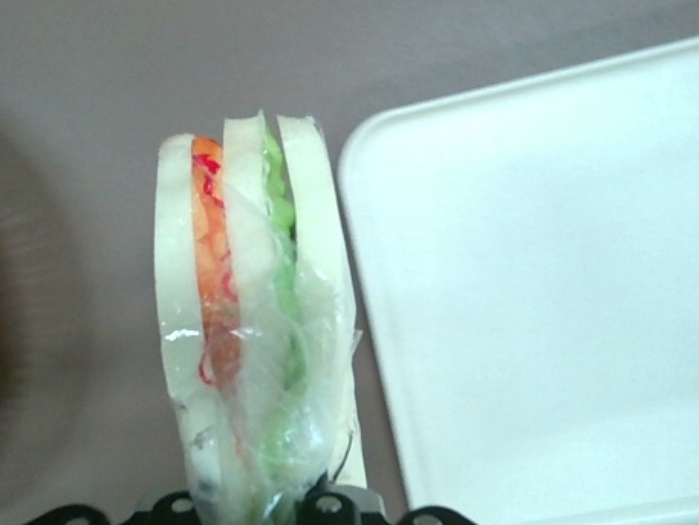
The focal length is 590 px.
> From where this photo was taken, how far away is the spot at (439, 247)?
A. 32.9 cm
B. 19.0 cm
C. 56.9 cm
A
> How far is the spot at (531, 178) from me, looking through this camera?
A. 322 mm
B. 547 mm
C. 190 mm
A
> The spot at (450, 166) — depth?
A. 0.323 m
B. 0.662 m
A
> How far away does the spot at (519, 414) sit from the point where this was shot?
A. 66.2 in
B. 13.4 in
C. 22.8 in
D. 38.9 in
B
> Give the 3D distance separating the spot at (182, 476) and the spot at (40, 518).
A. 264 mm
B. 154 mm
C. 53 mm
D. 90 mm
A
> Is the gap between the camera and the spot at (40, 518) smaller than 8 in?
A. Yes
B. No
A
